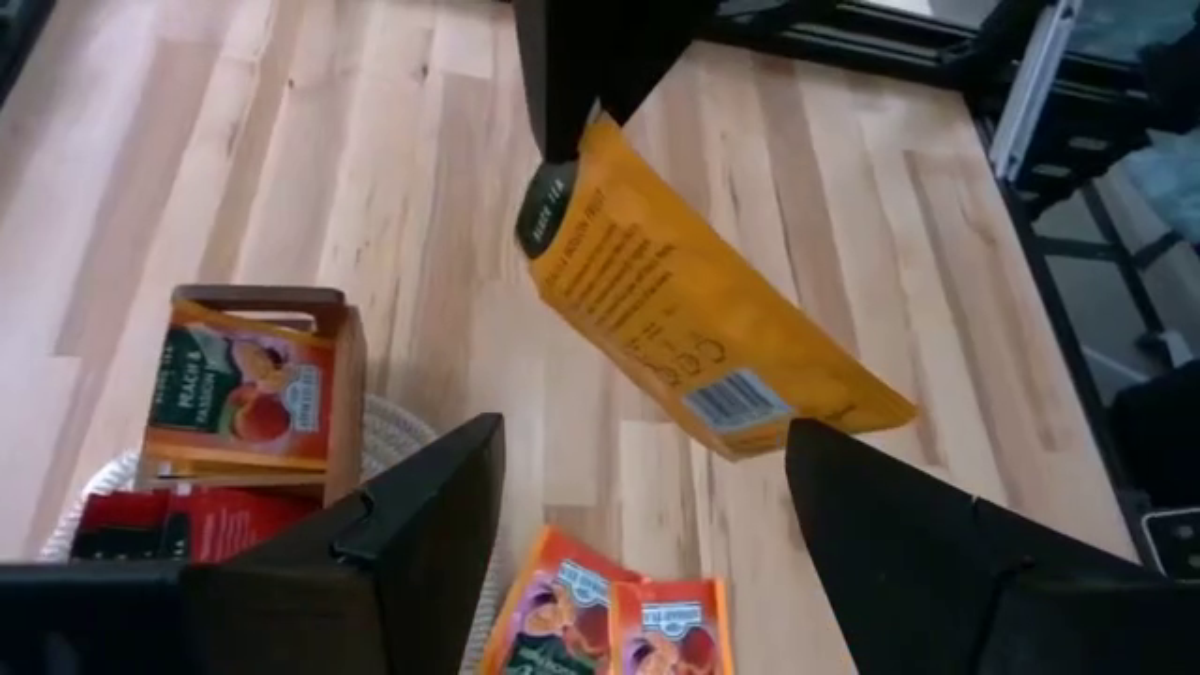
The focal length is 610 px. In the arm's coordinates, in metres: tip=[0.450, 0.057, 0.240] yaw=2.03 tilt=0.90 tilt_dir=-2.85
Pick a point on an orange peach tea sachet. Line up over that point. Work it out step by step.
Orange peach tea sachet: pixel (548, 640)
Going straight down, the gripper lands at: (536, 609)
Error right in the picture ≈ 0.006 m
Error up in the picture ≈ -0.013 m
Picture right, in the arm's axes = (cos(yaw), sin(yaw)) = (cos(2.03), sin(2.03)) = (-0.443, 0.896)
Picture up, in the arm's axes = (-sin(yaw), cos(yaw)) = (-0.896, -0.443)
Move = error right · picture right + error up · picture up = 0.006 · (-0.443, 0.896) + (-0.013) · (-0.896, -0.443) = (0.009, 0.011) m
New position = tip + move = (0.450, 0.057) + (0.009, 0.011) = (0.459, 0.068) m
Distance to move = √(0.009² + 0.011²) = 0.014 m
Lined up before moving (within 0.02 m)? 0.014 < 0.02, so yes
